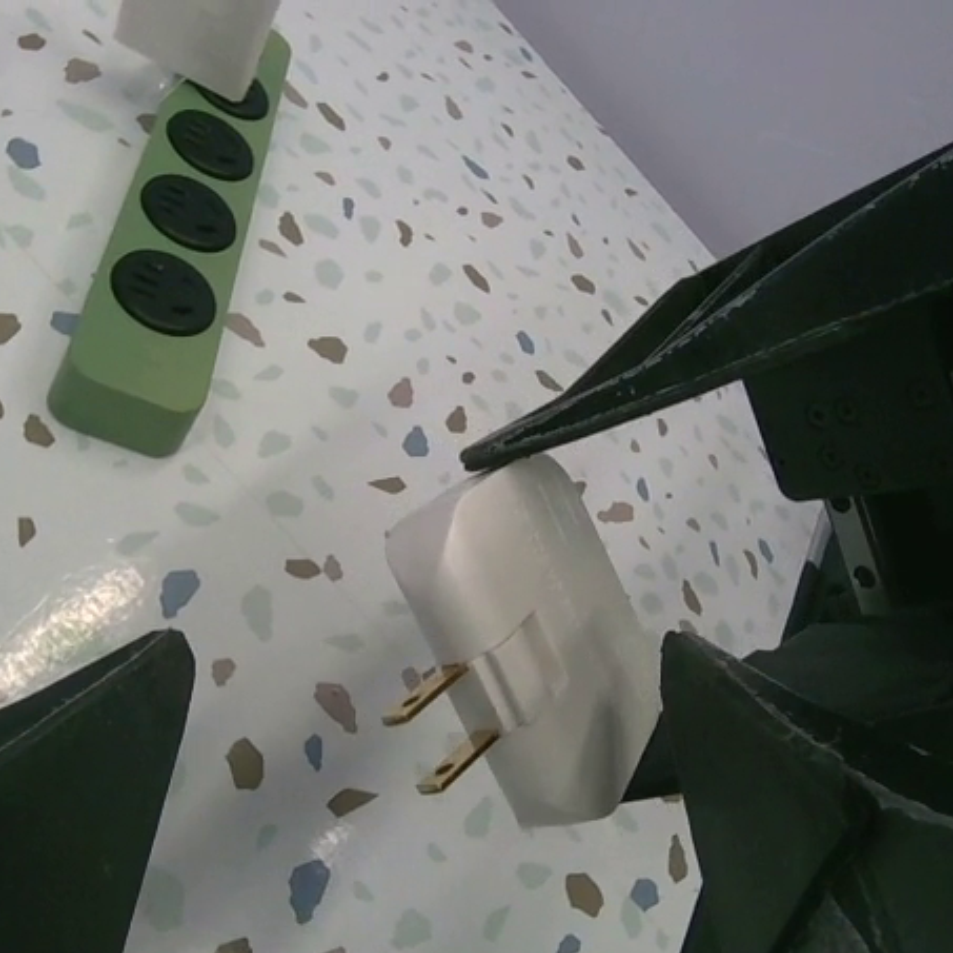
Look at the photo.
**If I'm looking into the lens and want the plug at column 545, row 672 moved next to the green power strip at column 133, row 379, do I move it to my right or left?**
right

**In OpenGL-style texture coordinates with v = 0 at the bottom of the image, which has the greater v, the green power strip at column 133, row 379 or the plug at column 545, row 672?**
the green power strip

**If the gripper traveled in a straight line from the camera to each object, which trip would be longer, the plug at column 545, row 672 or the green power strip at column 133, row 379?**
the green power strip

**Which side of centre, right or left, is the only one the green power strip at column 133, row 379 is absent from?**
right

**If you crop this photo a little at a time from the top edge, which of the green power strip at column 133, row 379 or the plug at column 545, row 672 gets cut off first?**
the green power strip

